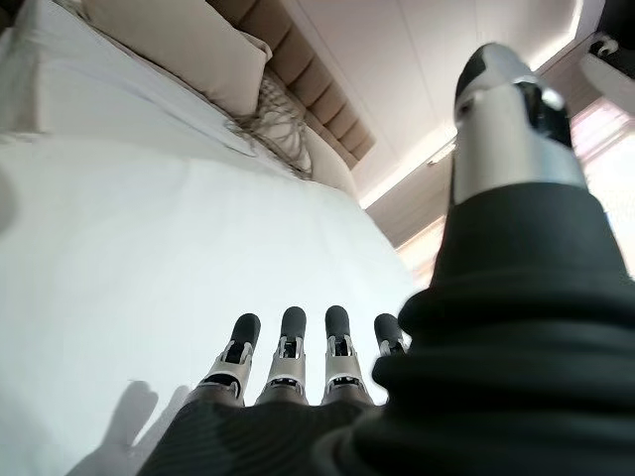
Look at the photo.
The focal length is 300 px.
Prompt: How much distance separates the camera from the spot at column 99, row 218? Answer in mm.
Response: Looks like 313 millimeters.

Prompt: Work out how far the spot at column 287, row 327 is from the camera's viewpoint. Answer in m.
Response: 0.134 meters or so.

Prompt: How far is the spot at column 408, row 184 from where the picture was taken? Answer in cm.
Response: Depth: 285.7 centimeters.

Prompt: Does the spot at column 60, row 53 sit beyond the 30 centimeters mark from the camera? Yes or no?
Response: yes

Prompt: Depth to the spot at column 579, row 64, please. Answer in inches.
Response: 97.4 inches, roughly.

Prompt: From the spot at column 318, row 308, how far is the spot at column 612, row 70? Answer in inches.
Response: The distance is about 127.9 inches.

